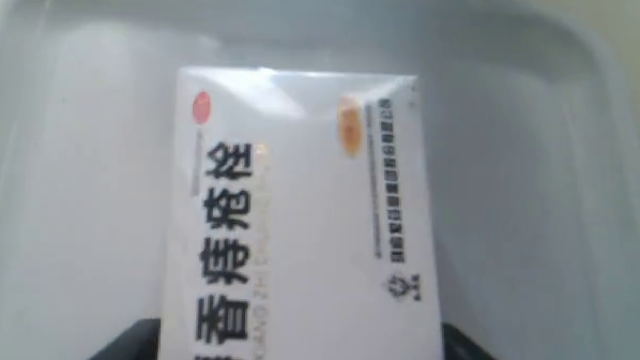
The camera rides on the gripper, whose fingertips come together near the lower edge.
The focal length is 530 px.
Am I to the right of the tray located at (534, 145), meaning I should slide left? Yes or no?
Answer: no
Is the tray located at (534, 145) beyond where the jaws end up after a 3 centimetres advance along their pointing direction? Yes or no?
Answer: yes
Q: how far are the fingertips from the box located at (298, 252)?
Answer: approximately 3.3 centimetres
